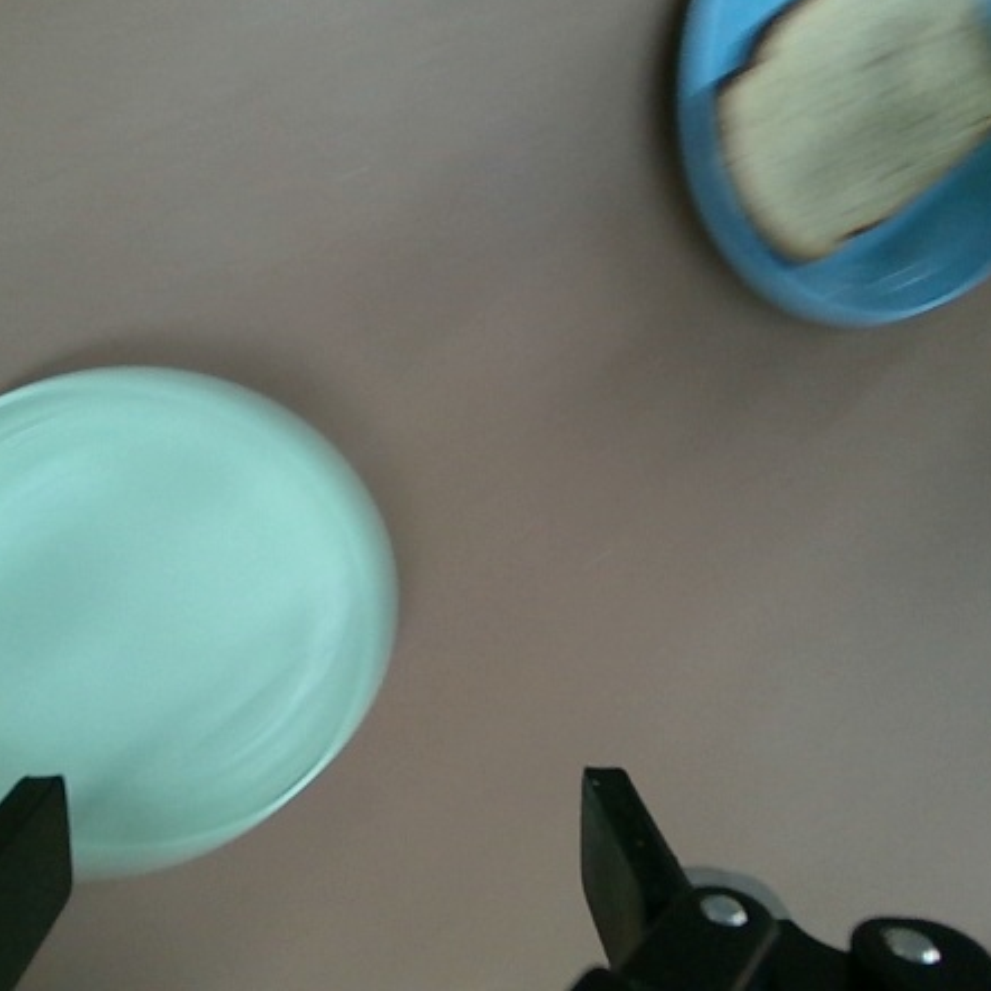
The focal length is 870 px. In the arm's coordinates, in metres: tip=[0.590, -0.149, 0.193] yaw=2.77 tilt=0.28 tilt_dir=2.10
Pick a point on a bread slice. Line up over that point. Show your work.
Bread slice: at (882, 74)
Spot straight below the gripper: (250, 502)
Gap right in the picture ≈ 0.269 m
Gap up in the picture ≈ 0.161 m
Picture right, in the arm's axes = (cos(yaw), sin(yaw)) = (cos(2.77), sin(2.77)) = (-0.932, 0.363)
Picture up, in the arm's axes = (-sin(yaw), cos(yaw)) = (-0.363, -0.932)
Move = gap right * picture right + gap up * picture up = 0.269 * (-0.932, 0.363) + 0.161 * (-0.363, -0.932) = (-0.309, -0.052) m
Target = tip + move = (0.590, -0.149) + (-0.309, -0.052) = (0.281, -0.201) m
Length of the move = sqrt((-0.309)^2 + (-0.052)^2) = 0.313 m
Already lined up (within 0.02 m)? 0.313 >= 0.02, so no
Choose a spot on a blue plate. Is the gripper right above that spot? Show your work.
Blue plate: at (947, 242)
Spot straight below the gripper: (250, 502)
Gap right in the picture ≈ 0.315 m
Gap up in the picture ≈ 0.093 m
Picture right, in the arm's axes = (cos(yaw), sin(yaw)) = (cos(2.77), sin(2.77)) = (-0.932, 0.363)
Picture up, in the arm's axes = (-sin(yaw), cos(yaw)) = (-0.363, -0.932)
Move = gap right * picture right + gap up * picture up = 0.315 * (-0.932, 0.363) + 0.093 * (-0.363, -0.932) = (-0.327, 0.028) m
Target = tip + move = (0.590, -0.149) + (-0.327, 0.028) = (0.263, -0.121) m
Length of the move = sqrt((-0.327)^2 + 0.028^2) = 0.328 m
Lined up (within 0.02 m)? 0.328 >= 0.02, so no
